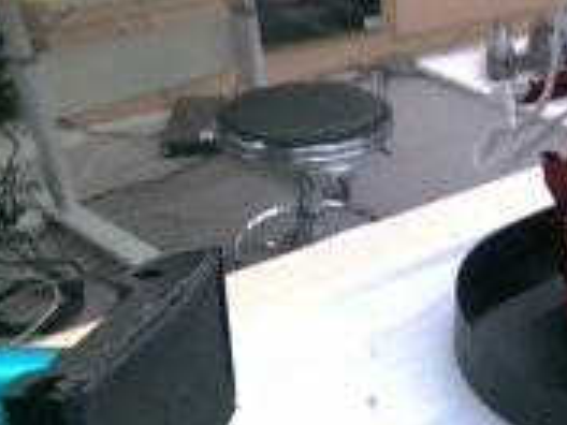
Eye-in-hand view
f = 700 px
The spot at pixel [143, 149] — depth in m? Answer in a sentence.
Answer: From the viewpoint of this photo, the spot at pixel [143, 149] is 2.35 m away.
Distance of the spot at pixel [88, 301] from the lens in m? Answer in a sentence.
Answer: From where the picture was taken, the spot at pixel [88, 301] is about 1.60 m away.
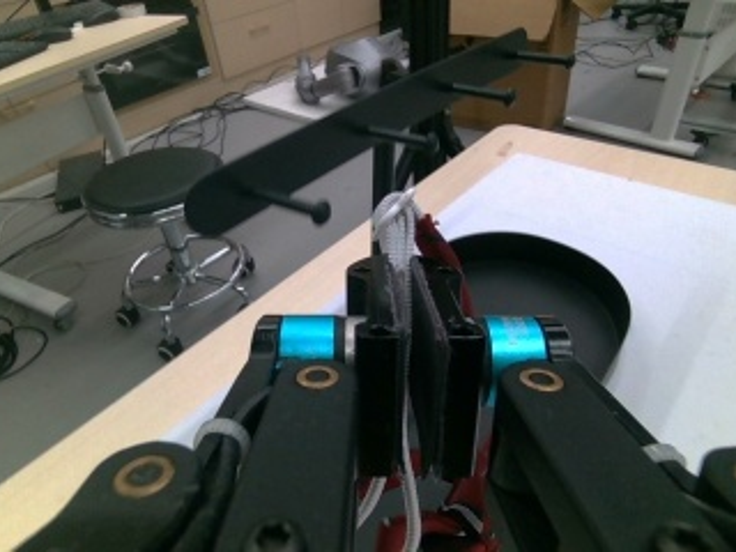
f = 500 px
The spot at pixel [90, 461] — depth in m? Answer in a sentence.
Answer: From the viewpoint of this photo, the spot at pixel [90, 461] is 0.33 m away.
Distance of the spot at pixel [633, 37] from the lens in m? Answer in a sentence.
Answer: From where the picture was taken, the spot at pixel [633, 37] is about 3.20 m away.
